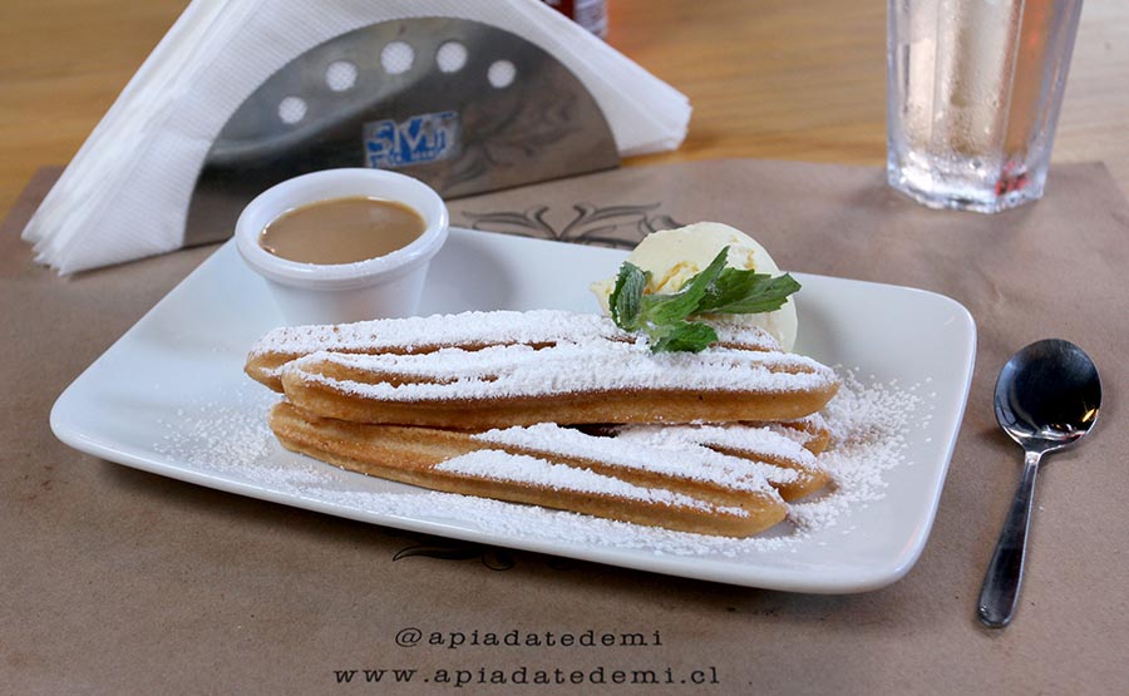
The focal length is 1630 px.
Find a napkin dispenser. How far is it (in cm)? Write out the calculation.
Pixel: (407, 116)
Opposite edges: (207, 153), (587, 93)
Size in the image = sqrt((587 - 207)^2 + (153 - 93)^2) = 385 px
Real size ≈ 14.2 cm
Depth = focal length * real size / size in the image = 1630 * 14.2 / 385 = 60.1 cm
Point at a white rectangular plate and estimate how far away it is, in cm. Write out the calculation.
Pixel: (233, 449)
Opposite edges: (70, 386), (955, 437)
Size in the image = sqrt((955 - 70)^2 + (437 - 386)^2) = 886 px
Real size ≈ 26.3 cm
Depth = focal length * real size / size in the image = 1630 * 26.3 / 886 = 48.4 cm
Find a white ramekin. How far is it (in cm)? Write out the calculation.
Pixel: (345, 279)
Opposite edges: (240, 253), (440, 246)
Size in the image = sqrt((440 - 240)^2 + (253 - 246)^2) = 200 px
Real size ≈ 6.4 cm
Depth = focal length * real size / size in the image = 1630 * 6.4 / 200 = 52.2 cm
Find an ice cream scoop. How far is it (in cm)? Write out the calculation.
Pixel: (694, 257)
Opposite edges: (636, 247), (794, 305)
Size in the image = sqrt((794 - 636)^2 + (305 - 247)^2) = 168 px
Real size ≈ 5.2 cm
Depth = focal length * real size / size in the image = 1630 * 5.2 / 168 = 50.5 cm
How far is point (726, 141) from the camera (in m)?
0.654
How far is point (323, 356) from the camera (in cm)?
46.6
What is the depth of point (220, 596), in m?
0.435
